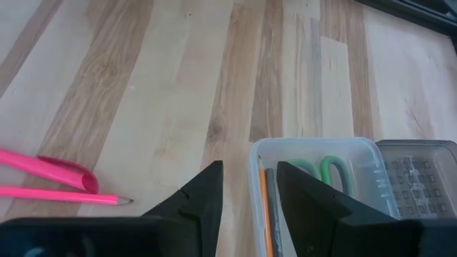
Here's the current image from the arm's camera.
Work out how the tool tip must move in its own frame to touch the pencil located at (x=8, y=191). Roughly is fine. 0.17 m to the left; 0.05 m down; 0.05 m forward
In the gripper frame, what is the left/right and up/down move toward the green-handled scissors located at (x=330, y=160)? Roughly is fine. 0.09 m to the right; 0.06 m down
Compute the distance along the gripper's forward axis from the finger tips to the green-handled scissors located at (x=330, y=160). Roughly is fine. 0.12 m
